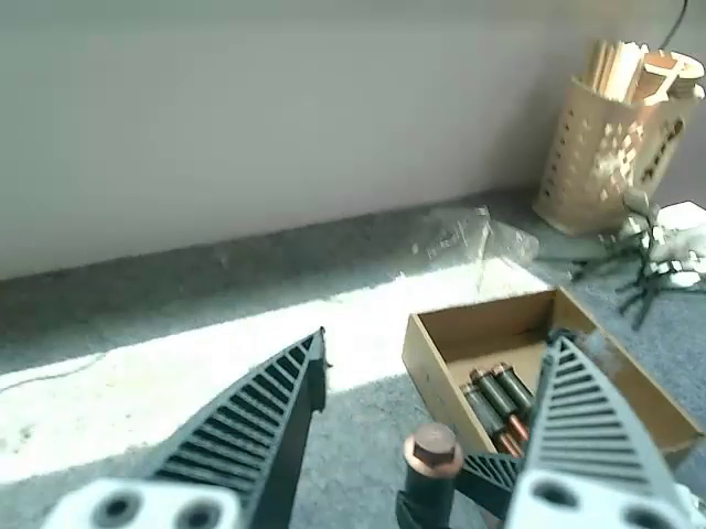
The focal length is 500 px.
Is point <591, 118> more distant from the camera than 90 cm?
No
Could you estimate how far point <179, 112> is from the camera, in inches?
17.3 in
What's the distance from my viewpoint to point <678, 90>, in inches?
21.4 in
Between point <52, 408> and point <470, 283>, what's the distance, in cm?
38.2 cm
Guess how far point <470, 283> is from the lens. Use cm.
51.6 cm
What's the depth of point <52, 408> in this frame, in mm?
357 mm
